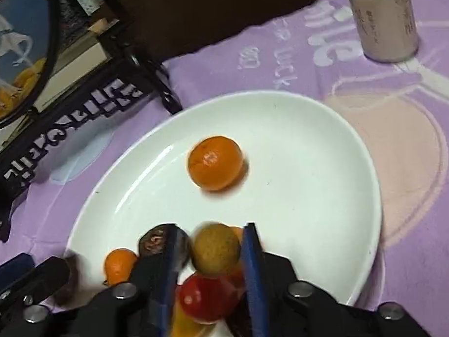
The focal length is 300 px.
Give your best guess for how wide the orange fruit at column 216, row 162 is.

4.4 cm.

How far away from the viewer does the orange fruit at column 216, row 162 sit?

22.8 cm.

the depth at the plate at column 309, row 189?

20.4 cm.

